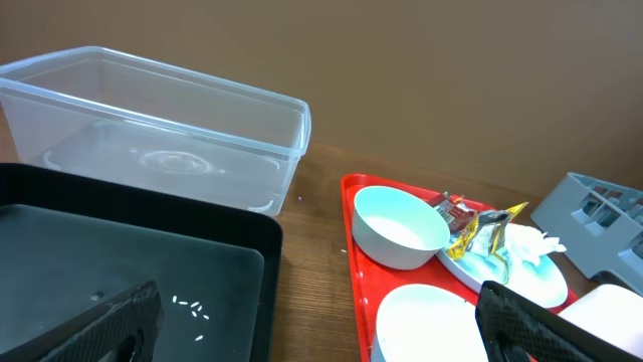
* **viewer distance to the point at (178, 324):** 9.7 inches
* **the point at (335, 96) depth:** 23.0 inches
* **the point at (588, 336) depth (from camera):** 2.5 inches
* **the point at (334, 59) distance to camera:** 21.7 inches
